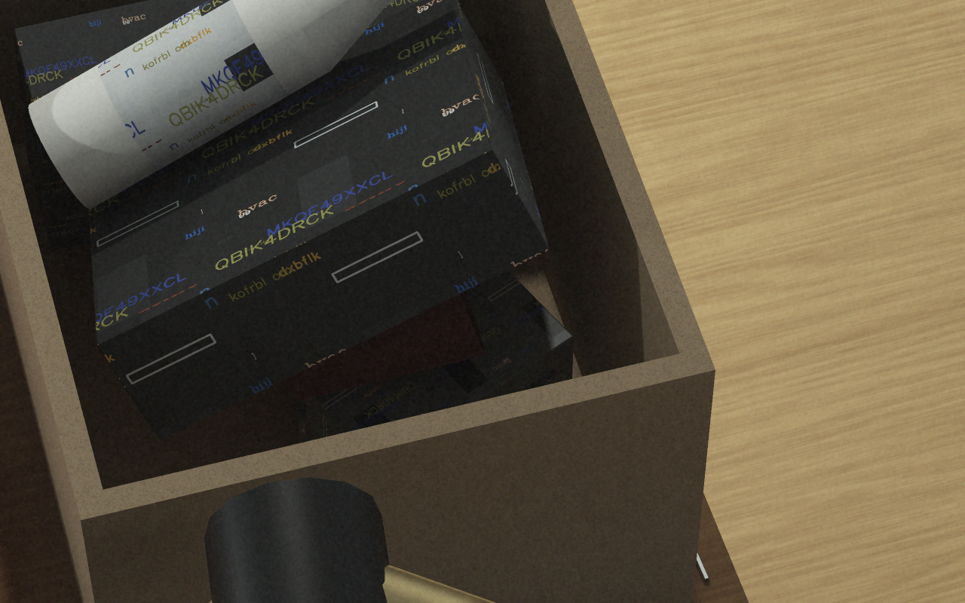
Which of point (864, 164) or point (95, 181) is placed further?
point (864, 164)

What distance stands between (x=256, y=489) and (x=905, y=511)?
4.548ft

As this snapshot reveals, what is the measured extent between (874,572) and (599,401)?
1.180 m

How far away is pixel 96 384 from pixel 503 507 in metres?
0.305

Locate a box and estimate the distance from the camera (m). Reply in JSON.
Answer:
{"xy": [314, 222], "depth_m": 1.688}

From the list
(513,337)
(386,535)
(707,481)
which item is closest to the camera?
(386,535)

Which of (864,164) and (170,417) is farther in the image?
(864,164)

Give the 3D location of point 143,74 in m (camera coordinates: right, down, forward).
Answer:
(-0.165, -0.111, 1.749)

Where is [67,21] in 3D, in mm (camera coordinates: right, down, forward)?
(-211, -142, 1826)

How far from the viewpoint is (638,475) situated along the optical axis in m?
1.719

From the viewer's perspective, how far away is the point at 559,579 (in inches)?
70.01

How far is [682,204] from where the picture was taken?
3000 millimetres

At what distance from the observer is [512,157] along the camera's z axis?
5.660 ft

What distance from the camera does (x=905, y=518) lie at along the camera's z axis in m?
2.825

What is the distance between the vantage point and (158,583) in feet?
5.499

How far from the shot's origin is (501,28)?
1.920 meters

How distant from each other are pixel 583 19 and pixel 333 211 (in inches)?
57.09

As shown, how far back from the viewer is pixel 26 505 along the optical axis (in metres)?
1.877
